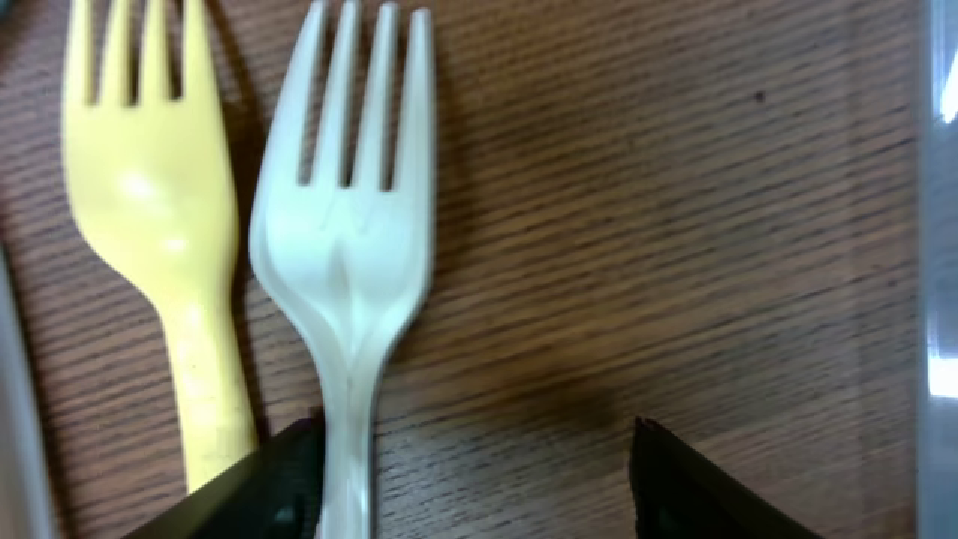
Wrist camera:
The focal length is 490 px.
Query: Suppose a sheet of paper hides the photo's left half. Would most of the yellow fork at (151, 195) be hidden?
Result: Yes.
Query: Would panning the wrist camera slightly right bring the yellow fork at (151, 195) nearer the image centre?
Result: No.
